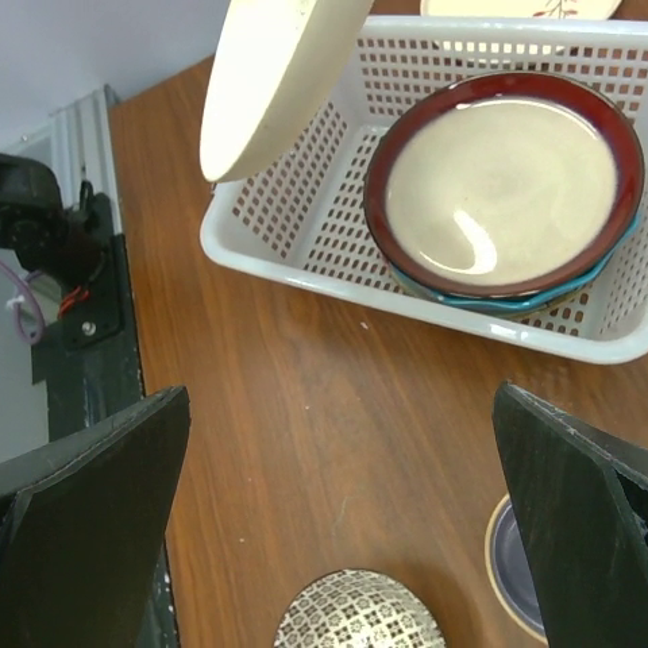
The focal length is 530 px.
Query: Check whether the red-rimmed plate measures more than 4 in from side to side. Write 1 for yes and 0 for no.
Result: 1
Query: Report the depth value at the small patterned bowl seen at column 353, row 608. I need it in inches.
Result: 13.0 in
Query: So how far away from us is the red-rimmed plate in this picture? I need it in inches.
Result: 15.8 in
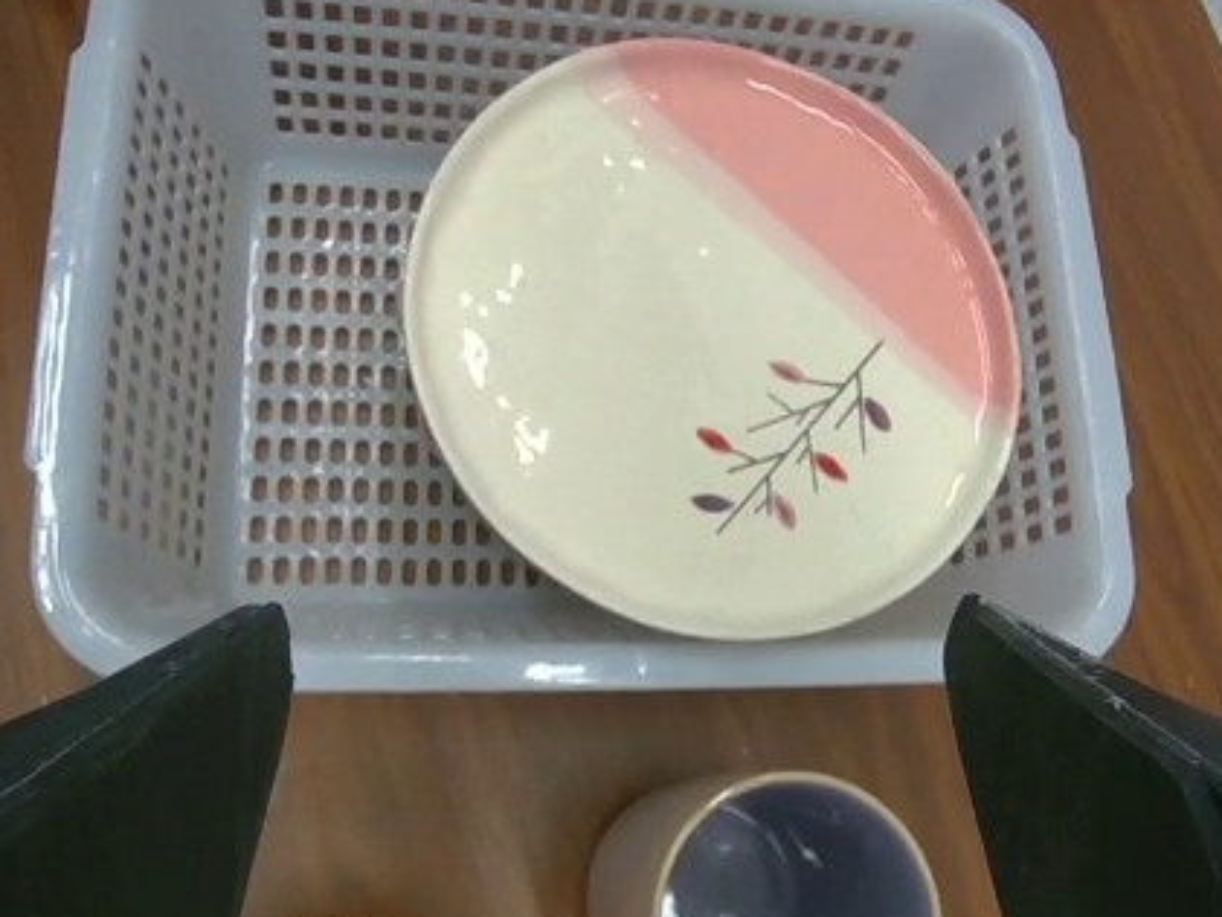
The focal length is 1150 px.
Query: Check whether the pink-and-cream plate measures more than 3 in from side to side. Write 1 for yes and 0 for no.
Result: 1
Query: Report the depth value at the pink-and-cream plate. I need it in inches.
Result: 14.8 in
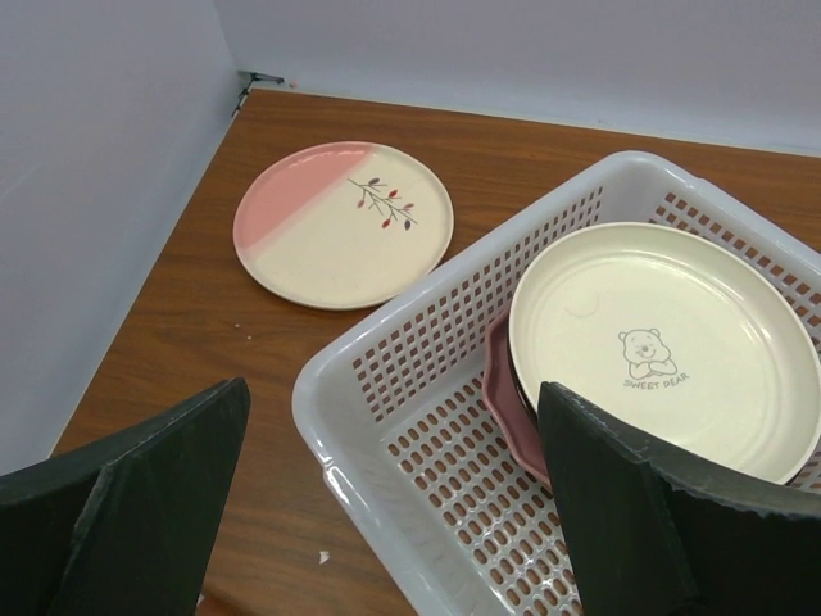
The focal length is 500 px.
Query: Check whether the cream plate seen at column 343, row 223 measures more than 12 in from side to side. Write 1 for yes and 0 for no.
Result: 0
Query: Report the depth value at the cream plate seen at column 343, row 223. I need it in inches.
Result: 19.0 in
